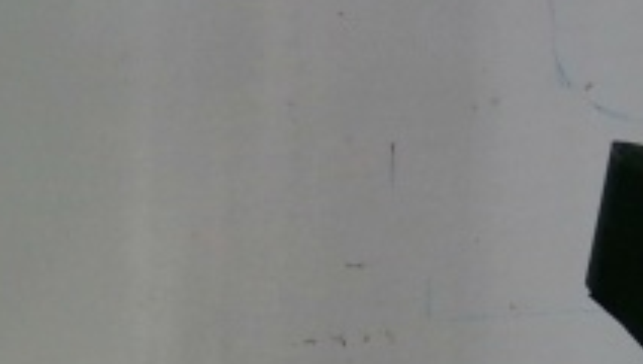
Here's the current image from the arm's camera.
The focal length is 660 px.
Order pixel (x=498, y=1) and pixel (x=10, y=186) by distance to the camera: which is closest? pixel (x=10, y=186)
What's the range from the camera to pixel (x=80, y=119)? 22.0 centimeters
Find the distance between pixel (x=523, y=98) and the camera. 25.8 centimeters
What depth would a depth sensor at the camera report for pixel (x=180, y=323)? 23.4 centimeters
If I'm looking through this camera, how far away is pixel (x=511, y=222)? 26.0 centimeters
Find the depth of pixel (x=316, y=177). 24.1 centimeters
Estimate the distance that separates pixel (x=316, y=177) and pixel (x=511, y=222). 7.6 centimeters
